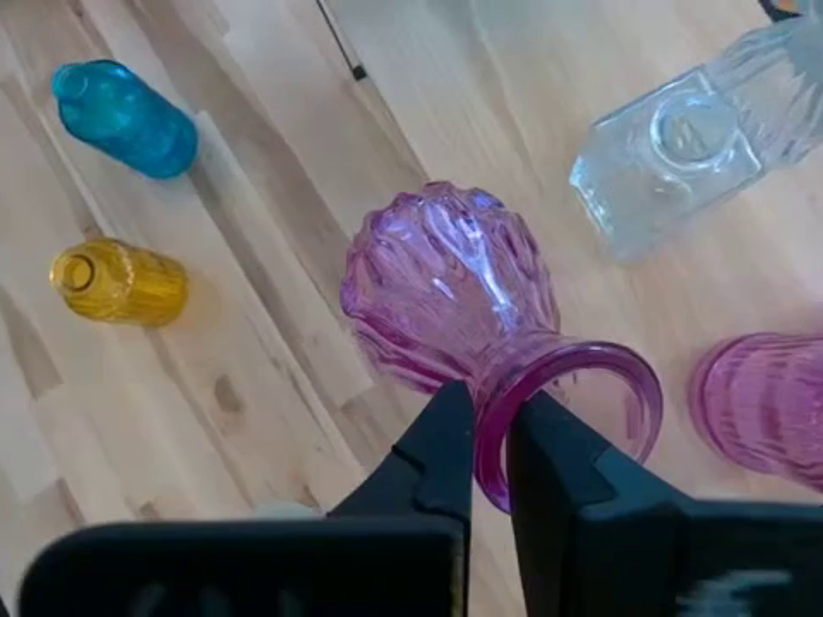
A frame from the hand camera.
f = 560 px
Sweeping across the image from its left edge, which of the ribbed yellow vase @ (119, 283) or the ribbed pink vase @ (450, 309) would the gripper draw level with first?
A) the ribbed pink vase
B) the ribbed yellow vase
B
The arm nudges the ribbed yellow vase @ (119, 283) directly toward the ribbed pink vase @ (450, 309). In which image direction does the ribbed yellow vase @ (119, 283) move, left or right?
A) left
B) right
B
